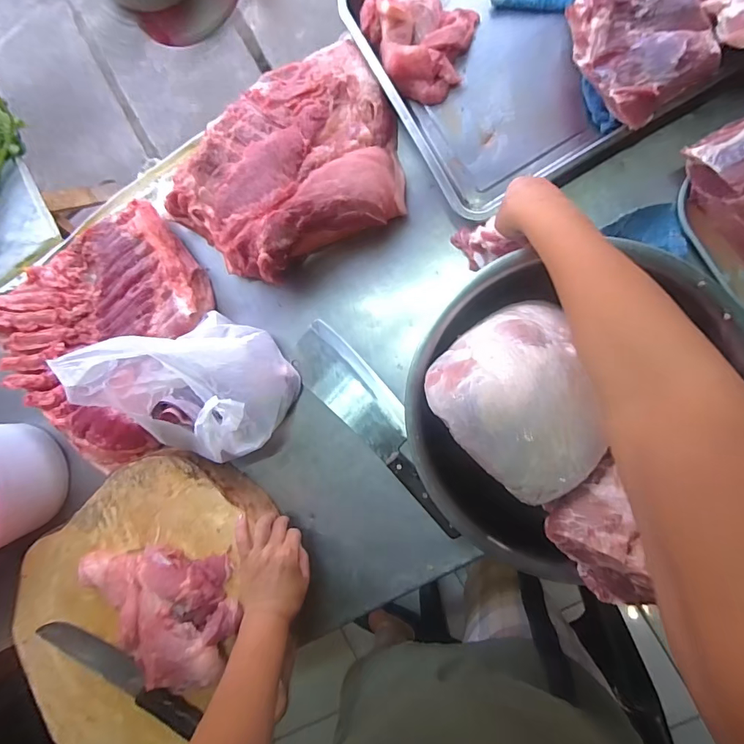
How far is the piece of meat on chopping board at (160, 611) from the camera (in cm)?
58.5
